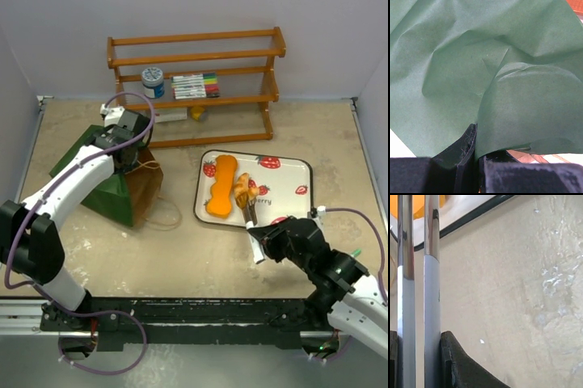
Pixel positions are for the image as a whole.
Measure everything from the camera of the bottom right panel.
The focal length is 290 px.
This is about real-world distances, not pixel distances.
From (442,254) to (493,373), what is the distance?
13.4 centimetres

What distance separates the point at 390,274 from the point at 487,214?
203mm

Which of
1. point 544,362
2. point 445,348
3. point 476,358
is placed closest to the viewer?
point 445,348

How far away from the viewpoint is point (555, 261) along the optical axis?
21.1cm

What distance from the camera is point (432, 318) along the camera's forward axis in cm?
12.5

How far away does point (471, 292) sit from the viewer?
0.930ft

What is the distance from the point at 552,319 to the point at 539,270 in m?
0.038

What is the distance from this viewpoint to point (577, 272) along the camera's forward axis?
0.204 m

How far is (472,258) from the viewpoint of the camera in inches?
10.46

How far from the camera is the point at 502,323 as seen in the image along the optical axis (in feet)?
0.881

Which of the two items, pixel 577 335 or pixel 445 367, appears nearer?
pixel 445 367

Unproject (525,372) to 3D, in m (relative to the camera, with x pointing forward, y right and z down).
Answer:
(0.271, 0.034, 0.073)

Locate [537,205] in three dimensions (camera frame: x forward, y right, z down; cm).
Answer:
(20.6, 3.2, -5.6)

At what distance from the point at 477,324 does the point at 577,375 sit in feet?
0.336

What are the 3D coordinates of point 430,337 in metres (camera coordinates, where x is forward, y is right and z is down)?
(0.121, -0.024, 0.019)

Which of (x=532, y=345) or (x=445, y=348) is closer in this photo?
(x=445, y=348)

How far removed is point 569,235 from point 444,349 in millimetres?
123

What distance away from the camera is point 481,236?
0.250m

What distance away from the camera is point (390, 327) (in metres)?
0.453

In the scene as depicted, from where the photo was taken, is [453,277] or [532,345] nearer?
[532,345]

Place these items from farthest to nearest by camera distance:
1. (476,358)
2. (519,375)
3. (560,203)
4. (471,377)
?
(476,358) → (519,375) → (560,203) → (471,377)

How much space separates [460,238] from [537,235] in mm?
79

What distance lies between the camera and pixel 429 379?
112 millimetres
